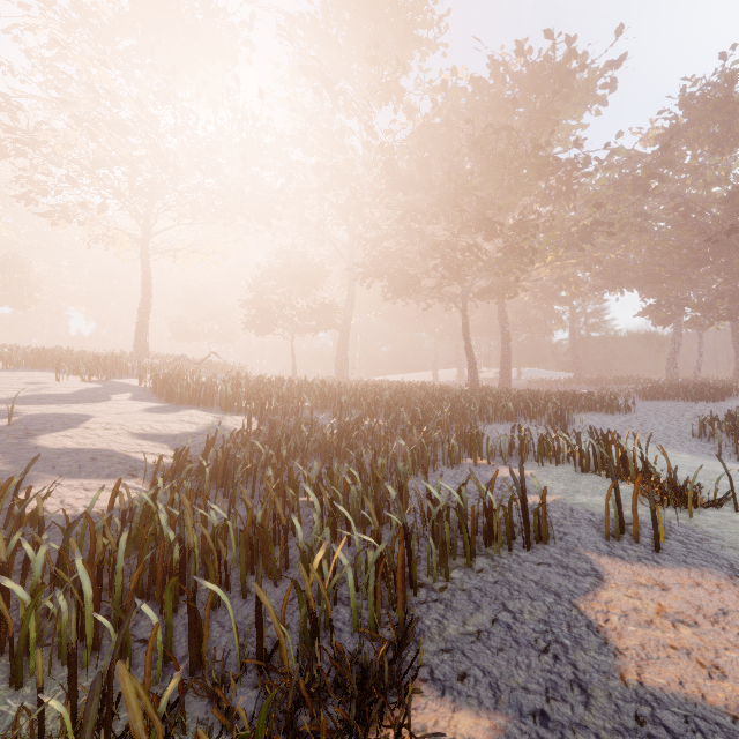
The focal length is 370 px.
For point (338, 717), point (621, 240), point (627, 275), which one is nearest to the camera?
point (338, 717)

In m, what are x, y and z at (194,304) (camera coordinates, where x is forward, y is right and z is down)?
(52.28, -24.75, -9.23)

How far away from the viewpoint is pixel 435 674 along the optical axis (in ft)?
10.9

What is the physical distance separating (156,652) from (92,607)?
0.79m

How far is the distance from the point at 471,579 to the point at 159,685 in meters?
3.59

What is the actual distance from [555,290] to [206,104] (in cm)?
4654

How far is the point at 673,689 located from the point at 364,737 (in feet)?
8.34

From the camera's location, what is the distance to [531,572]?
495 cm

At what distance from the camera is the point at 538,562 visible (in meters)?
5.19

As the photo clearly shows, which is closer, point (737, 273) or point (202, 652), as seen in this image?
point (202, 652)

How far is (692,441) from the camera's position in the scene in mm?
15570

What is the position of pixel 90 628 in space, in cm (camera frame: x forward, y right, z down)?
(360, -272, 253)

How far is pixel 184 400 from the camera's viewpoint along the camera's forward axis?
16141mm

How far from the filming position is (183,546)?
15.9 feet

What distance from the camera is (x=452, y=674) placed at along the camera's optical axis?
3.31 meters

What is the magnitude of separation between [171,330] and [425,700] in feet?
185

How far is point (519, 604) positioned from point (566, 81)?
44.8m

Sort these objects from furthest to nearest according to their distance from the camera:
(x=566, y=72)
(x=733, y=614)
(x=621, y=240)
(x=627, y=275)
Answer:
(x=627, y=275), (x=621, y=240), (x=566, y=72), (x=733, y=614)

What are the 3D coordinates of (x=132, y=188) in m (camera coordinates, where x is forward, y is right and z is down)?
(22.53, -14.47, -11.02)

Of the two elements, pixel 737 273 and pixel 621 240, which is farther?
pixel 737 273

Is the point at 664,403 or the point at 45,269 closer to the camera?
the point at 664,403

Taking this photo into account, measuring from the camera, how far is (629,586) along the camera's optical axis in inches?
177

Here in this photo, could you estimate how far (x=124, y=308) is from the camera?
71688mm
